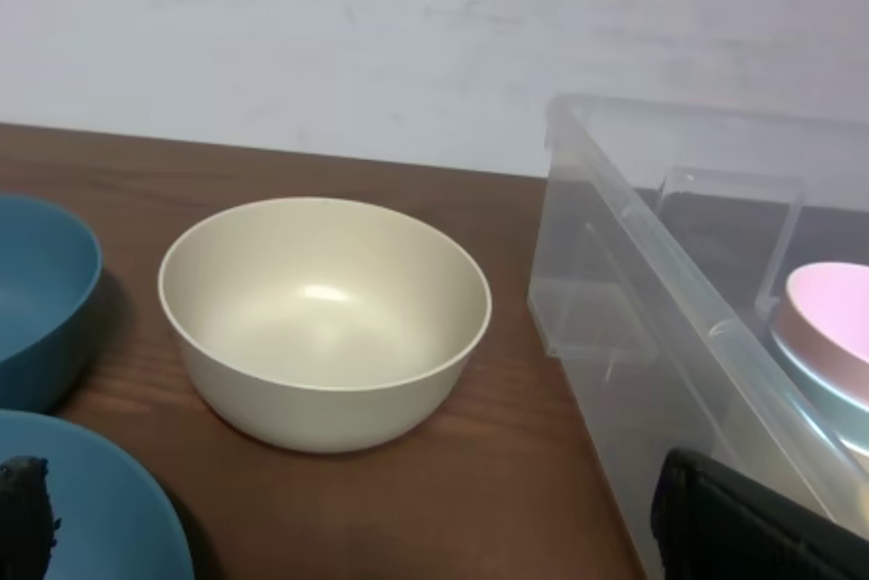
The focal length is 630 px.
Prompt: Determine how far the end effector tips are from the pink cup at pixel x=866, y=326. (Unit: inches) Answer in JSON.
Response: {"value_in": 10.0}

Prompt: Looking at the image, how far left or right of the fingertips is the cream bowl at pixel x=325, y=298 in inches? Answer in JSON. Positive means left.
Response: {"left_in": 0.4}

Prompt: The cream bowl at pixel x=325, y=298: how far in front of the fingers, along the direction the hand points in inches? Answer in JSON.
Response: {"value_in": 10.9}

